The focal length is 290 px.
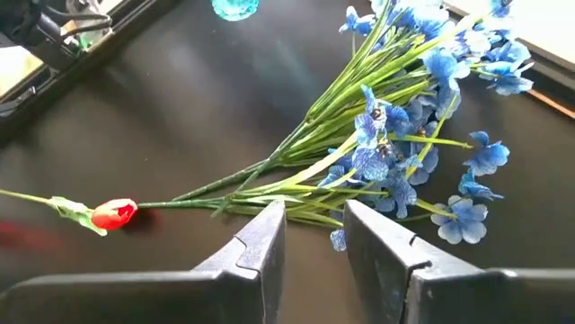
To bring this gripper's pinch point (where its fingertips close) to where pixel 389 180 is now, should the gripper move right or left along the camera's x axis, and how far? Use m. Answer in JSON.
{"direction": "right", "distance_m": 0.060}

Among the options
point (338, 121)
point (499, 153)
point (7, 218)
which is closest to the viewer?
point (499, 153)

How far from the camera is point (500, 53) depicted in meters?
0.219

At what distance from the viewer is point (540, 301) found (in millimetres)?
36

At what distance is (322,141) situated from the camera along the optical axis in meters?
0.257

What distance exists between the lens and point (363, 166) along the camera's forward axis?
0.193 metres

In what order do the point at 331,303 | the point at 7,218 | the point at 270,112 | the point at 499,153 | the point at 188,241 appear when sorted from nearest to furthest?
the point at 499,153 → the point at 331,303 → the point at 188,241 → the point at 270,112 → the point at 7,218

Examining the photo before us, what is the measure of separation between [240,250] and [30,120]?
56.6 cm

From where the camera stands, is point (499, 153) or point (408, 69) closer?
point (499, 153)

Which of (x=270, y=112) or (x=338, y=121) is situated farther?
(x=270, y=112)

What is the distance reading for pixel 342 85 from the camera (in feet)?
0.820

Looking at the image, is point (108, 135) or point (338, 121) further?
point (108, 135)

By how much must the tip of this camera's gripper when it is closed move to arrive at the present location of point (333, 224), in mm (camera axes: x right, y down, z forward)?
(24, 34, 136)

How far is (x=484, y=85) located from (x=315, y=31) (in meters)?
0.189

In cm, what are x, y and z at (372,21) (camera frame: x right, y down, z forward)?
(7.5, -13.4, 27.7)

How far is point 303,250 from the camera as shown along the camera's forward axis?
24.8 centimetres

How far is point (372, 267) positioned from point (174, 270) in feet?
0.822

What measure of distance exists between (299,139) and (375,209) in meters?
0.090

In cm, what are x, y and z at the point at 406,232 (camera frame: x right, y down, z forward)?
(3.0, 1.9, 7.7)

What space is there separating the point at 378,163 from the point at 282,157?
0.349ft

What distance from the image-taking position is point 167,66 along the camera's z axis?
0.406 meters

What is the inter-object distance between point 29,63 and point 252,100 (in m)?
0.485

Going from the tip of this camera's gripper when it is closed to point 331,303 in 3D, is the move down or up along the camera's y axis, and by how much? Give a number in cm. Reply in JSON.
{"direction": "down", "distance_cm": 9.1}

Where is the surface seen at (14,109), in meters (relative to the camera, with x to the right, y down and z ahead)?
(-0.425, -0.080, 0.441)

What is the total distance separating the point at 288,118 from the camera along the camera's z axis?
12.07 inches

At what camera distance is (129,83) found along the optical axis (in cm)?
41.7

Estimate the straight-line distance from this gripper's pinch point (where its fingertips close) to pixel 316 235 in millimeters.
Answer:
147
